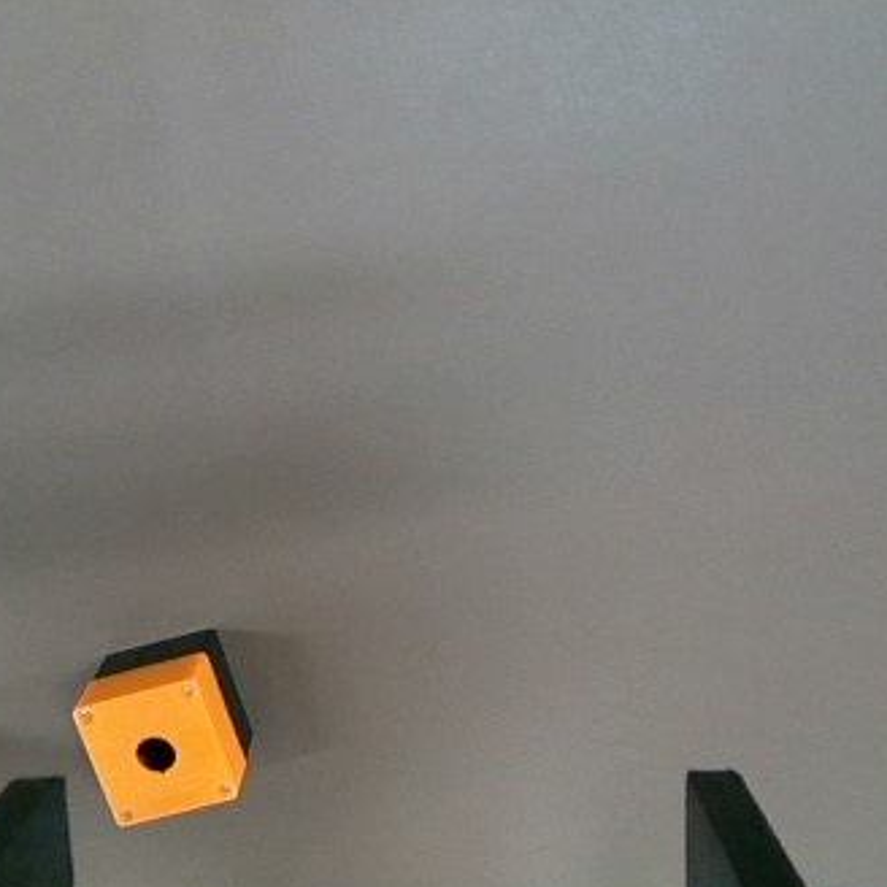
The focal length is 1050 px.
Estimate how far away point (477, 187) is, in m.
0.56
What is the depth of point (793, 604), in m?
0.63
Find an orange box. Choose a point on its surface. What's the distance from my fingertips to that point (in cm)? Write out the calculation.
Where the fingertips would meet: at (378, 788), depth ≈ 16.4 cm
Orange box: at (160, 720), depth ≈ 57.3 cm
Ahead = object depth − fingertip depth = 57.3 − 16.4 = 40.9 cm
Right of the fingertips ≈ -14.6 cm
Down from the fingertips ≈ 11.2 cm
Straight-line distance = √(ahead² + right² + down²) = √(40.9² + (-14.6)² + 11.2²) = 44.8 cm
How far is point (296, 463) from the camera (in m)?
0.60
